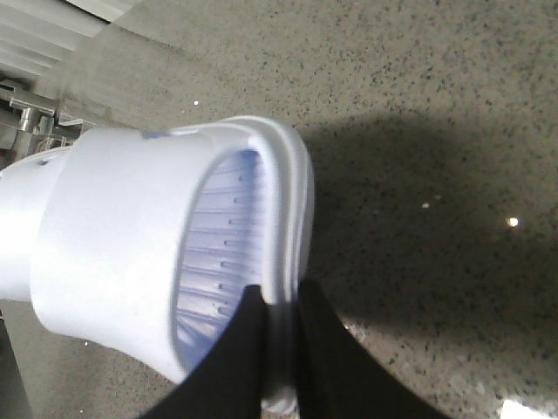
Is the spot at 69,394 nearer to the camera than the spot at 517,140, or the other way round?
spot at 517,140

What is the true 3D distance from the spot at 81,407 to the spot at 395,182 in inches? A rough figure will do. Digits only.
17

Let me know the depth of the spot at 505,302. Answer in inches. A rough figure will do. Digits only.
6

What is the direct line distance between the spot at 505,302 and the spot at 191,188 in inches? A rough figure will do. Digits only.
5

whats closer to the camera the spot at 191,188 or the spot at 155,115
spot at 191,188

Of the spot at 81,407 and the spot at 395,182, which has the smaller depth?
spot at 395,182

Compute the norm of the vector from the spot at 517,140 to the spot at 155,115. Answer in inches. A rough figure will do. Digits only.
16

